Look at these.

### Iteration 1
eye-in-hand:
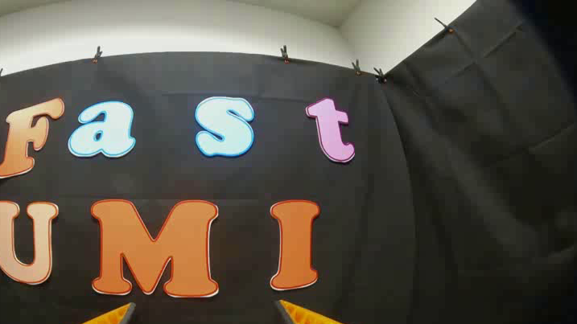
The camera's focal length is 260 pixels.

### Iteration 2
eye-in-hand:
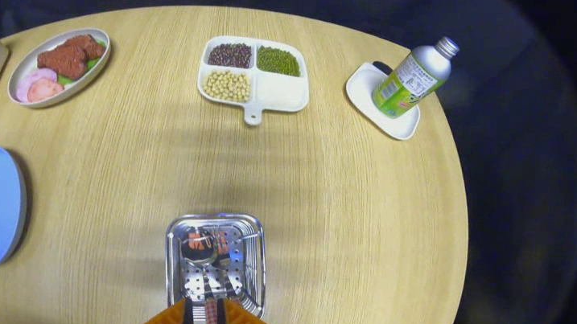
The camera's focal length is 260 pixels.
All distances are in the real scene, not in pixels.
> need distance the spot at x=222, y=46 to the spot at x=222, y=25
approx. 9.8 centimeters
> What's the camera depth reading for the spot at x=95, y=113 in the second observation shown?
approx. 29.3 centimeters
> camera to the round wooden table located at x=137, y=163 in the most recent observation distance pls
approx. 28.0 centimeters
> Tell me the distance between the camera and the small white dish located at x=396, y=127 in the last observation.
approx. 40.8 centimeters
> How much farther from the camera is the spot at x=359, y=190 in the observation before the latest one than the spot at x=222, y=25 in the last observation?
50.6 centimeters
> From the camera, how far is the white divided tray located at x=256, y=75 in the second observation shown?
approx. 36.0 centimeters
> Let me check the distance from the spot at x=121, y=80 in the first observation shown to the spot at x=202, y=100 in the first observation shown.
approx. 32.3 centimeters
